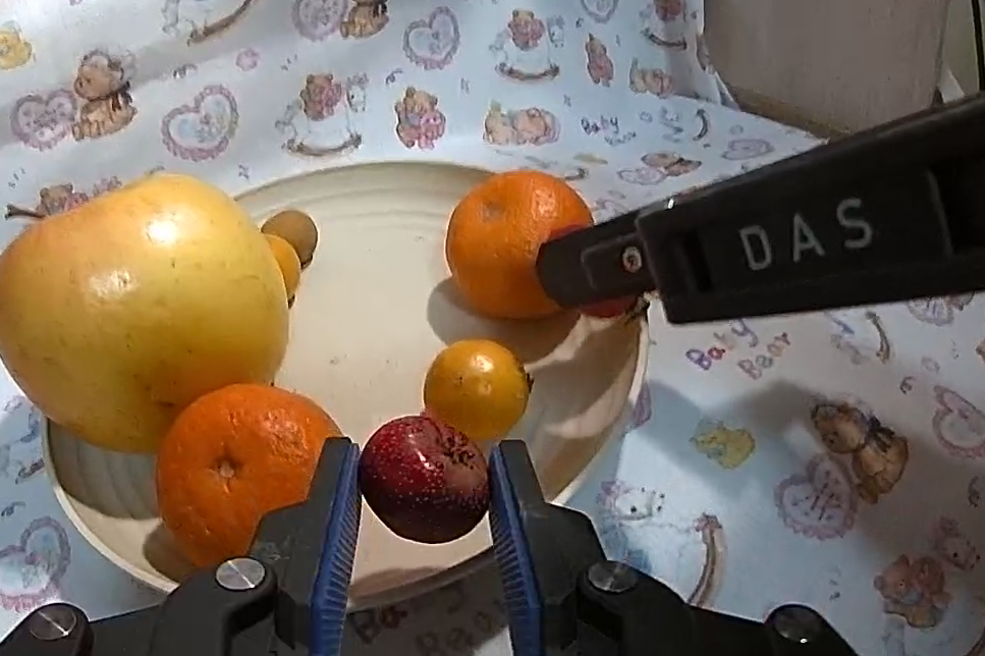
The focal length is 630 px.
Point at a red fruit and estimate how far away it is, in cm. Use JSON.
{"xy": [422, 477], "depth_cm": 11.1}
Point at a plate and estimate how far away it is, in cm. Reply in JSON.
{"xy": [377, 307], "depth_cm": 22.6}
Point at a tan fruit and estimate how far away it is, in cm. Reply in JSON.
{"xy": [140, 302], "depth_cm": 14.2}
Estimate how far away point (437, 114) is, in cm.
33.0
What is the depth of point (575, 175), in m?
0.307
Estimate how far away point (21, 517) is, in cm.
17.3
